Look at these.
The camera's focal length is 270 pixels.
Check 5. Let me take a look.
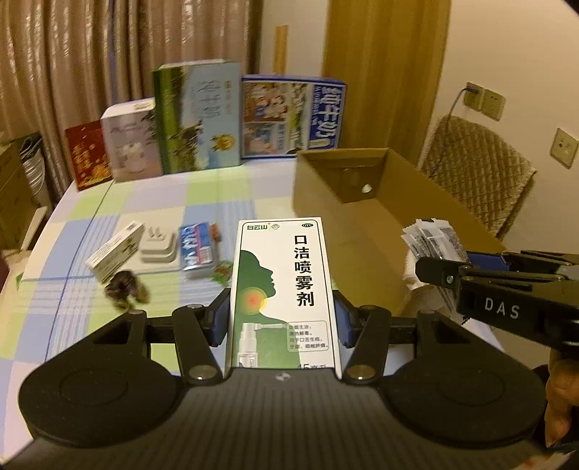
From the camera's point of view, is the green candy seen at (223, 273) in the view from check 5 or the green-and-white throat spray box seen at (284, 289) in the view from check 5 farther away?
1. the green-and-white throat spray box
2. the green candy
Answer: 2.
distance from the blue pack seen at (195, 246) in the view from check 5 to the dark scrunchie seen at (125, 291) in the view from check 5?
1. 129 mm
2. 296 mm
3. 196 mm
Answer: 1.
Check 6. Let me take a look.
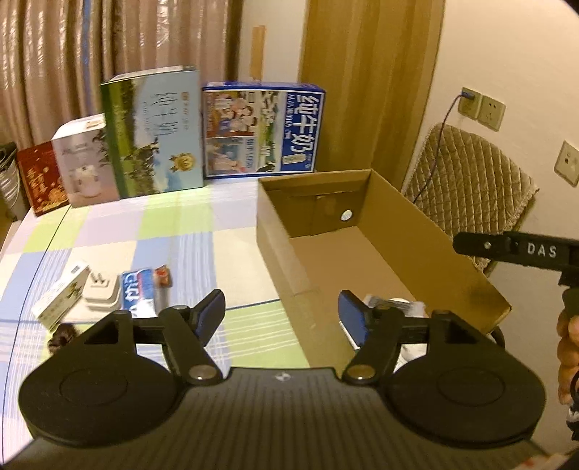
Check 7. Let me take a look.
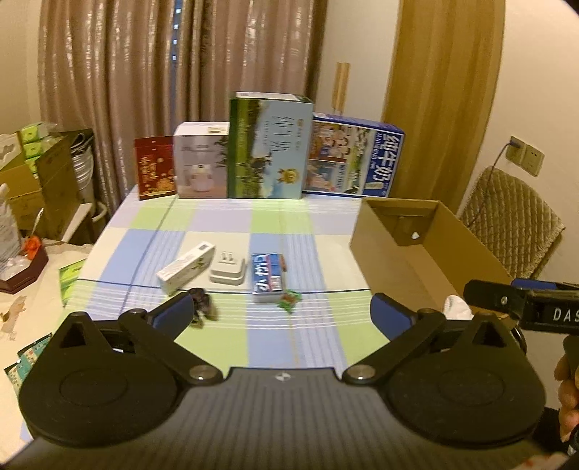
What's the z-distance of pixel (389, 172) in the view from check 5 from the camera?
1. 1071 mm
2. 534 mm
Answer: 2.
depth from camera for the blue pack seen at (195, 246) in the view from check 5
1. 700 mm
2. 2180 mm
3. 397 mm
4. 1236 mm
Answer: 3.
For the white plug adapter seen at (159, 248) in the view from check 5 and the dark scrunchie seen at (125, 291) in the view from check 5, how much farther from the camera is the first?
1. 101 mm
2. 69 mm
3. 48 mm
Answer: 2.
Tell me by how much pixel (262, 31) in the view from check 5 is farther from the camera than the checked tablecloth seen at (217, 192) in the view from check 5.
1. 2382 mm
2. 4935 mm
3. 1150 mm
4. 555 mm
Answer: 4.
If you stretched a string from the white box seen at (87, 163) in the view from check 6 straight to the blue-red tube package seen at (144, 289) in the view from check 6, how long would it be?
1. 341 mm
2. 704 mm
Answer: 1.
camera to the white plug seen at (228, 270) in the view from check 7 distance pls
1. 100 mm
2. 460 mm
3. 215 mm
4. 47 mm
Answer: 2.
